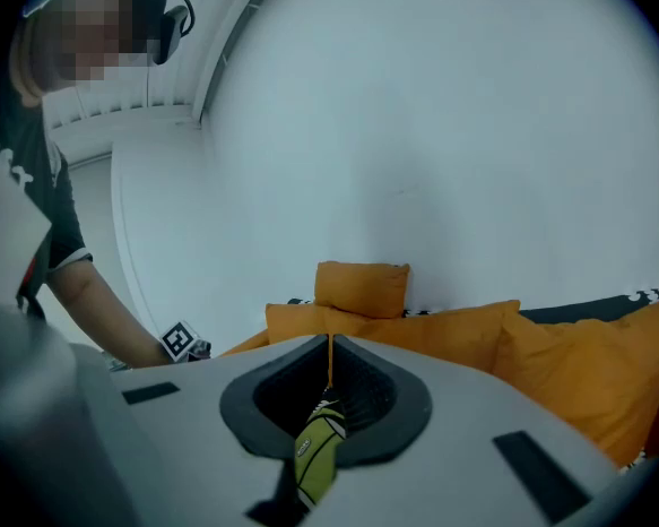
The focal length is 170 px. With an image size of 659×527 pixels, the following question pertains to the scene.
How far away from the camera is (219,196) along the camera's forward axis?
51.60 inches

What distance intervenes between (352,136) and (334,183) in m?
0.169

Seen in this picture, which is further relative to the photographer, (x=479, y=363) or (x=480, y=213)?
(x=480, y=213)

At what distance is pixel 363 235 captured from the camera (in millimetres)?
546

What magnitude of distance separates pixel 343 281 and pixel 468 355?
38.8 centimetres

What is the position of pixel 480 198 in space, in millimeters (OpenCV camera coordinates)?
(352, -150, 303)

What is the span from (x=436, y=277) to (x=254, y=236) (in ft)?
3.261

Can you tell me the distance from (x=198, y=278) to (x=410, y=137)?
5.558ft

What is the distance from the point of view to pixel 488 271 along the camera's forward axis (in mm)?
331

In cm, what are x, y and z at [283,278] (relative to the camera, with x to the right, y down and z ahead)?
(-25.6, 8.5, 92.9)

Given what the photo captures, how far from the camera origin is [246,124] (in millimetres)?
840

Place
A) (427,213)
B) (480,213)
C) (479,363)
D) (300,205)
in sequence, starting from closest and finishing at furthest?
1. (479,363)
2. (480,213)
3. (427,213)
4. (300,205)

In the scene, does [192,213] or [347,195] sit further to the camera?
[192,213]

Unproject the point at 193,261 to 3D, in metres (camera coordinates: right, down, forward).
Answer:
(-1.175, -0.009, 1.268)

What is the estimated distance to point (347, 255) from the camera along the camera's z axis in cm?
60.8

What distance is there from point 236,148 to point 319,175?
85.3 cm

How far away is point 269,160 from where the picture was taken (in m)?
0.773

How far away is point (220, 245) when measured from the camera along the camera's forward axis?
4.630ft

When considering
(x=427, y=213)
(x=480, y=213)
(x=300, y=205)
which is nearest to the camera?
(x=480, y=213)

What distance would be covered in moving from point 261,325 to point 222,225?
0.967m

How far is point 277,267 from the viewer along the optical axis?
0.939 m

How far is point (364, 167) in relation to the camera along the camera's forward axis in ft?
1.563

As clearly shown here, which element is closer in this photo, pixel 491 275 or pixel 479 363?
pixel 479 363
